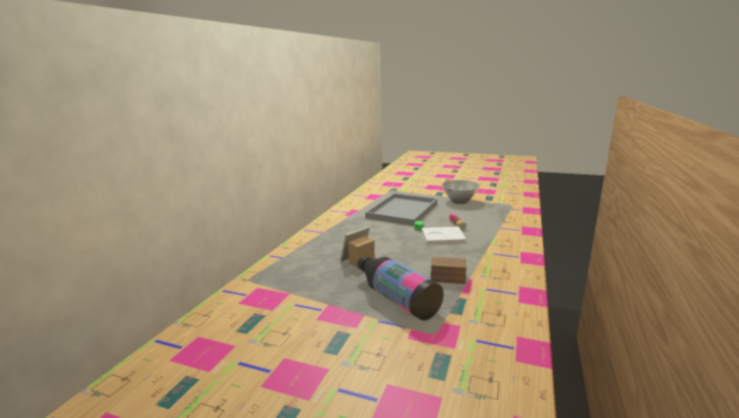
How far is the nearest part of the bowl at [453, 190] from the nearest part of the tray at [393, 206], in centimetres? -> 3
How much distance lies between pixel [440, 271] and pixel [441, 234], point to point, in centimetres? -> 22
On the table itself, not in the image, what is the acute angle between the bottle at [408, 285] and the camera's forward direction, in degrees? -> 37
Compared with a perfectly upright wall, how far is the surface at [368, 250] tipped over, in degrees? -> 0
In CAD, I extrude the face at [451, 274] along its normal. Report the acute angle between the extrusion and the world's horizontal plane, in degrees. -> 0
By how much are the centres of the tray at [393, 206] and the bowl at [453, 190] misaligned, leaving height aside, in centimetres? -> 19
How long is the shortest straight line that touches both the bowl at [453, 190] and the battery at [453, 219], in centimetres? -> 11
